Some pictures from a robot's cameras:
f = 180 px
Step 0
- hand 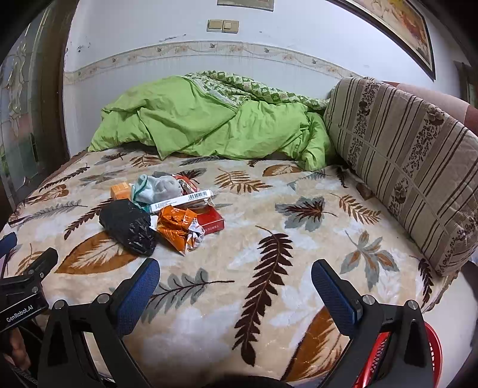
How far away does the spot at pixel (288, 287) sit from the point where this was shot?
22.8 cm
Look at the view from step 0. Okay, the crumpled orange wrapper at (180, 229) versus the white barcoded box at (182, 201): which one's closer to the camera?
The crumpled orange wrapper
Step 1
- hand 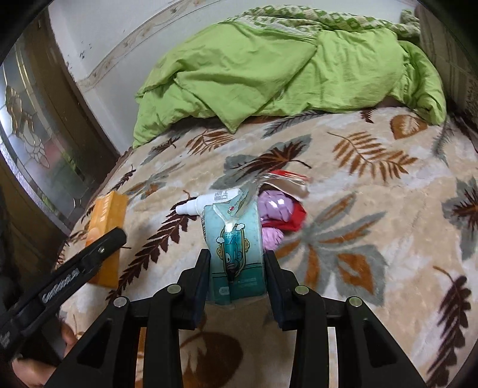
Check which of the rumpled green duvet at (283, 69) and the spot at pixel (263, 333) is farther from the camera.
The rumpled green duvet at (283, 69)
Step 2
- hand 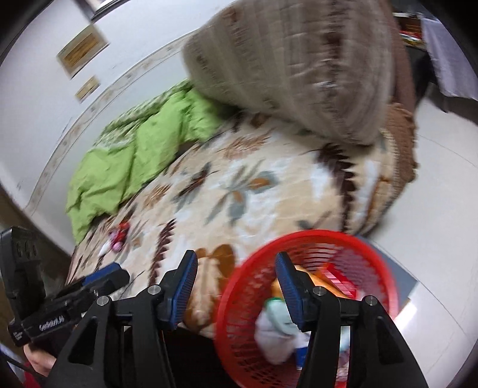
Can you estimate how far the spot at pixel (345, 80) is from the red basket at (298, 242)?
22.6 cm
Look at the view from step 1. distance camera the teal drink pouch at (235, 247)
10.8 cm
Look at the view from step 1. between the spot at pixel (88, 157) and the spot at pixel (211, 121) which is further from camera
The spot at pixel (88, 157)
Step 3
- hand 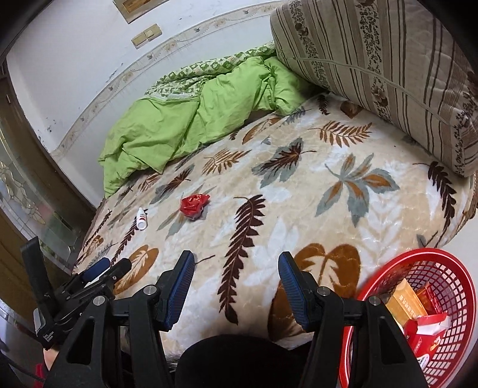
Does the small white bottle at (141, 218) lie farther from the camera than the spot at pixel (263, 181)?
Yes
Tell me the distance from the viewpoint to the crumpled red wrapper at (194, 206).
36.3 cm
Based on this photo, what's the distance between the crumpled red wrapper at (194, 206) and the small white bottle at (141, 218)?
20.6 cm
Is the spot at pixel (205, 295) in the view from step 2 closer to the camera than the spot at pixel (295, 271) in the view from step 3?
No
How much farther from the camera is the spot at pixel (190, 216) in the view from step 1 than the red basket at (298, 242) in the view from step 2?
3.6 cm
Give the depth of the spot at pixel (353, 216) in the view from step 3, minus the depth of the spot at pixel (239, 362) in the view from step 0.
7.6 cm
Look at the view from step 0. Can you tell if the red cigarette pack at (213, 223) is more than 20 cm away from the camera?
Yes
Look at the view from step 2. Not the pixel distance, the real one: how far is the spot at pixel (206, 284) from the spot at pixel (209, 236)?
8.7 cm
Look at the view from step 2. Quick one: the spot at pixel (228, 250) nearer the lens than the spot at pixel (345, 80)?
No
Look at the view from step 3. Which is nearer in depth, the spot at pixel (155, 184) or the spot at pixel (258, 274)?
The spot at pixel (258, 274)
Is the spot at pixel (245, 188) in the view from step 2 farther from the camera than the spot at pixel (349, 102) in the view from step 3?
No
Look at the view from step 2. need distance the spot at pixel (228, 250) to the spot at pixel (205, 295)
8.0 cm
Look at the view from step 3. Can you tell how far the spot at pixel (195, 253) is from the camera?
31.5 cm
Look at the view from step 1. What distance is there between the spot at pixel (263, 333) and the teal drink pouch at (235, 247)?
9.0 cm
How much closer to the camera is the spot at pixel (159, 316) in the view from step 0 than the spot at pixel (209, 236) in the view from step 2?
13.6 cm
